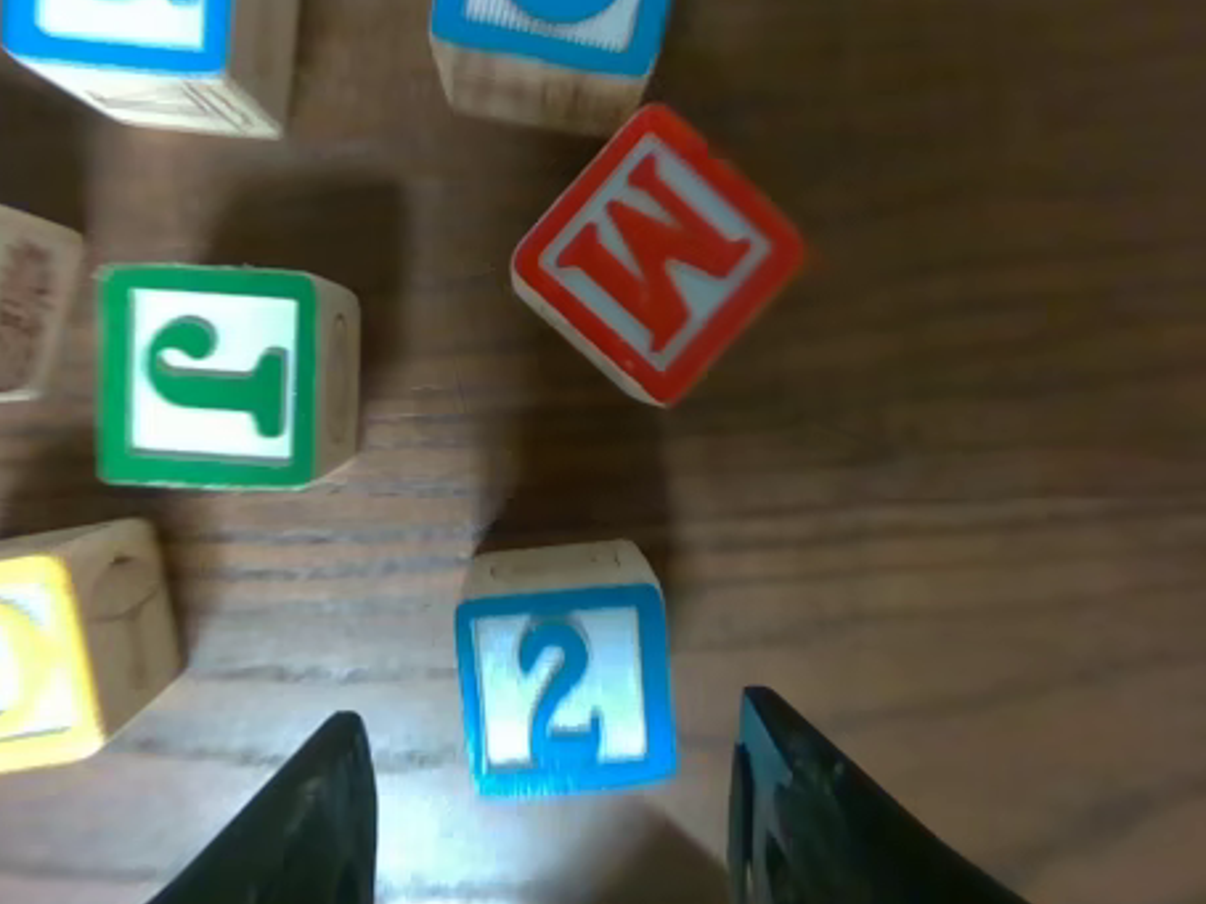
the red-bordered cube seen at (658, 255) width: 0.030 m
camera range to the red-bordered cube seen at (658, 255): 0.116 m
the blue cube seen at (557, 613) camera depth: 0.121 m
